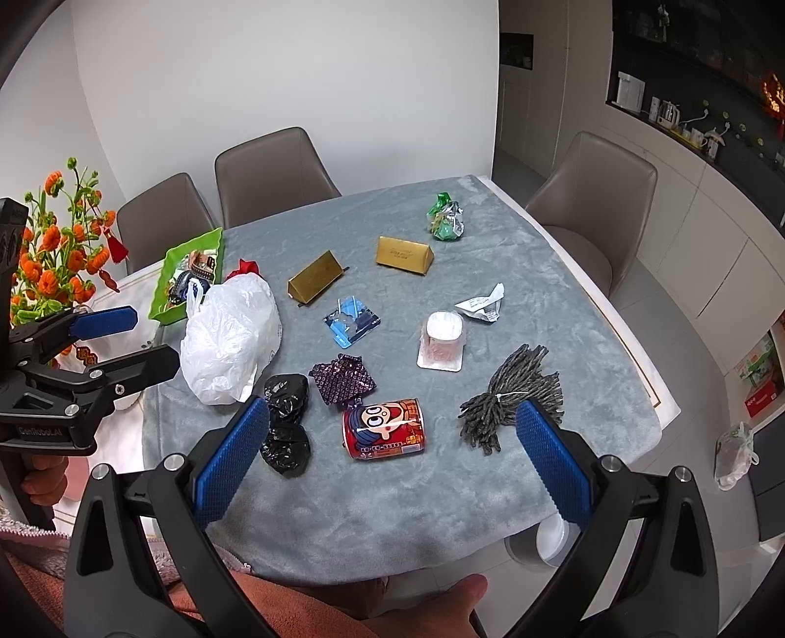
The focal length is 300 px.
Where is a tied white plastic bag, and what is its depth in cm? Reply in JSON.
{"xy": [233, 333], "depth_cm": 35.0}
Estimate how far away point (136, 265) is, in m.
0.869
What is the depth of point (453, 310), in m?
0.476
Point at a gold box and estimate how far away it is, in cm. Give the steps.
Position in the image: (399, 253)
Endpoints: (377, 249), (432, 261)
Apparent size = √((432 - 377)² + (261 - 249)²) = 56 px
Actual size ≈ 10.2 cm
Distance from the camera = focal length · actual size / apparent size = 300 · 10.2 / 56 = 54.6 cm
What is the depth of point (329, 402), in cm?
34.4
